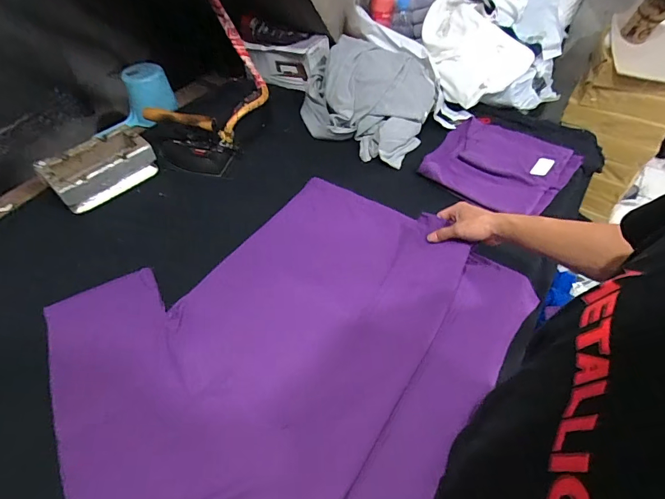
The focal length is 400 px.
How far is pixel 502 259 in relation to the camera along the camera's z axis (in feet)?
2.440

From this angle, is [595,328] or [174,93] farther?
[174,93]

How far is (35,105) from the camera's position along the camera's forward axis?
119.2 cm

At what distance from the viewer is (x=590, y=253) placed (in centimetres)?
53.2

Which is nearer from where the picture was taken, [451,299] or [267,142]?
[451,299]

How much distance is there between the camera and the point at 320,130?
1.022 metres

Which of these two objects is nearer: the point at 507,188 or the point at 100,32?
the point at 507,188

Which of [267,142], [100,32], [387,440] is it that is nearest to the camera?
[387,440]

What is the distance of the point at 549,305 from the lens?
2.377 feet

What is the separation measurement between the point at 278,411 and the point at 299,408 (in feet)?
0.106

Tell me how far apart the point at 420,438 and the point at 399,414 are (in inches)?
1.76

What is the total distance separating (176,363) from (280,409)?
180 mm

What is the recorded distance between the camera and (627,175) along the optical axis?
56.17 inches

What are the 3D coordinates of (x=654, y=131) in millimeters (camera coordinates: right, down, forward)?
(1041, -382, 1290)

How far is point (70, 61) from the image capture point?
1190 millimetres

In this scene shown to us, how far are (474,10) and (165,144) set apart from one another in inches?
33.10

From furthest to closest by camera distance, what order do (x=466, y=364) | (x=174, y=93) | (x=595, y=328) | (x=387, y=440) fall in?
(x=174, y=93), (x=466, y=364), (x=387, y=440), (x=595, y=328)

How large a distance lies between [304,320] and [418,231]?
0.895 ft

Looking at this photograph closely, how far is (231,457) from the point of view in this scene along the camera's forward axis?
0.560m

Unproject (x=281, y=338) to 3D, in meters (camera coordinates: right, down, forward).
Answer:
(-0.085, 0.148, 0.659)

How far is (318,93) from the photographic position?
1.037 meters

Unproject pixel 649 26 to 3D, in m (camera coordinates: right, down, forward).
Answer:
(0.929, -0.653, 1.167)

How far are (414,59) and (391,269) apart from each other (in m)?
0.604
